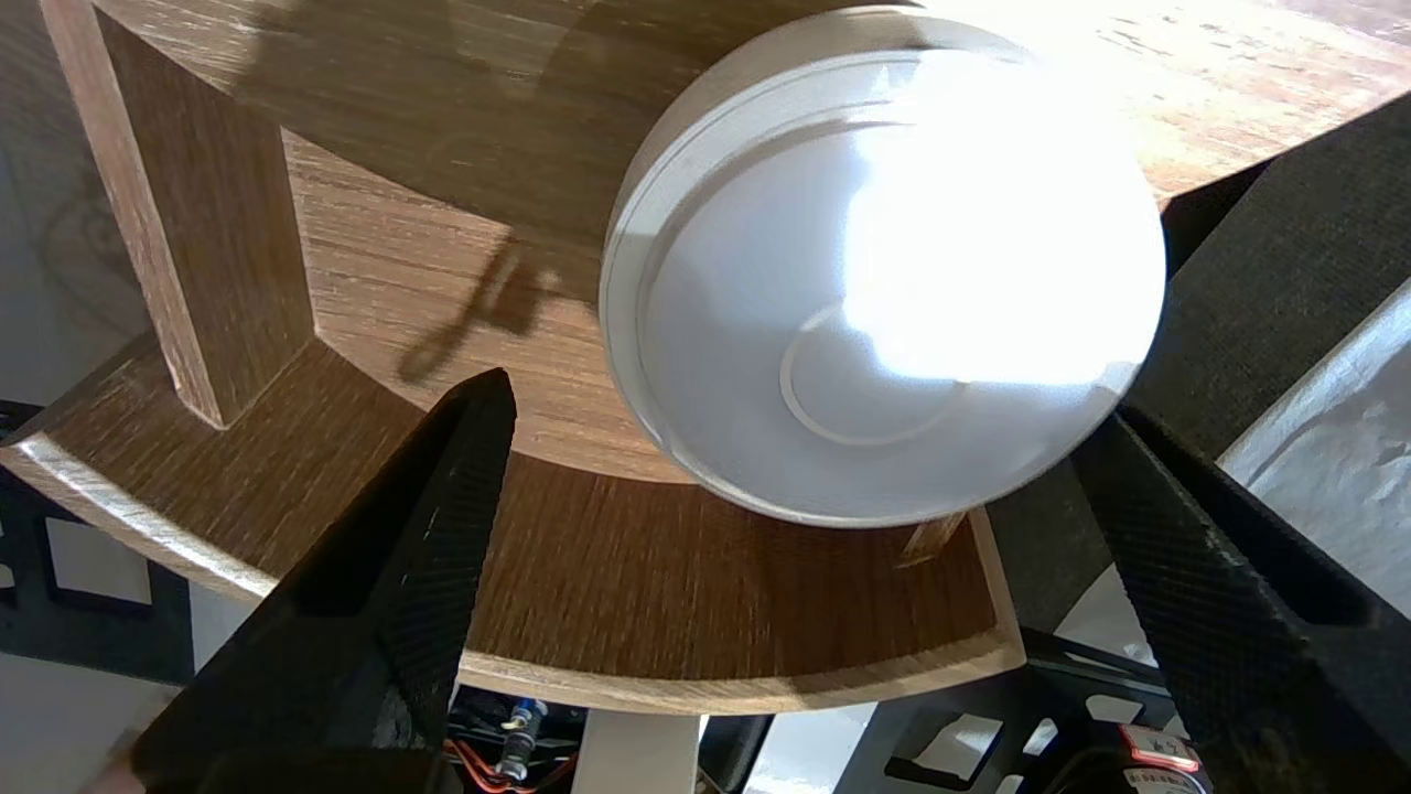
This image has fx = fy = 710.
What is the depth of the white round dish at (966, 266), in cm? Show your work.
True size ≈ 7.4 cm
Edge pixels: (601, 266), (1164, 266)
Apparent size = 1164 - 601 = 563 px
Depth = focal length * true size / apparent size = 710 * 7.4 / 563 = 9.3 cm
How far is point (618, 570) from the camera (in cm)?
30.0
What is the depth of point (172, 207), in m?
0.211
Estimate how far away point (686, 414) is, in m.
0.109
